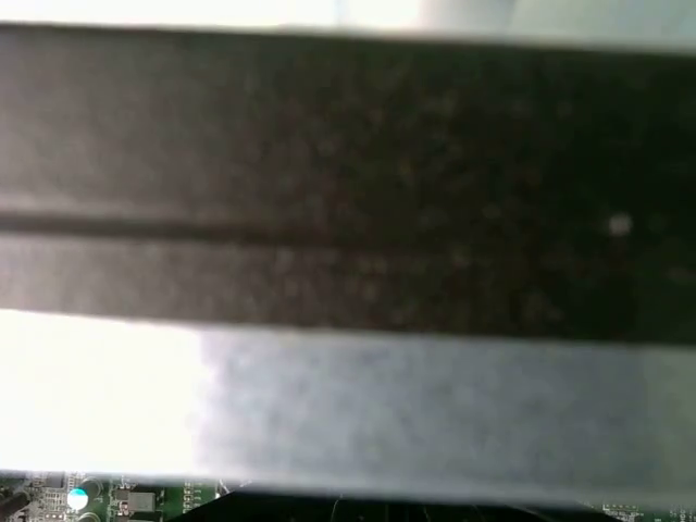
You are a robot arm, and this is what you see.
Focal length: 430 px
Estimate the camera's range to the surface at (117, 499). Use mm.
Around 164 mm.
